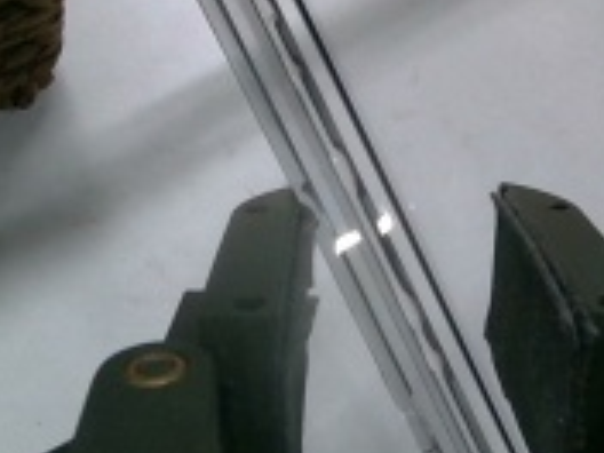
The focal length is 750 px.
Of the spot at pixel (375, 235) and the spot at pixel (15, 410), the more distant from the viewpoint is the spot at pixel (375, 235).
Seen from the camera, of the spot at pixel (29, 338) and the spot at pixel (145, 80) the further one is the spot at pixel (145, 80).
Looking through the camera, the spot at pixel (519, 25) is about 18.9 centimetres away.
The scene depth at the spot at pixel (289, 169) is 15.4 centimetres.
The spot at pixel (94, 317) has a depth from the camera of 13.2 centimetres.
A string stretched from the spot at pixel (94, 317) to the spot at pixel (145, 80) would measure 5.0 centimetres.
The direct distance between the spot at pixel (375, 235) and the spot at pixel (15, 410) works out to 7.5 centimetres.
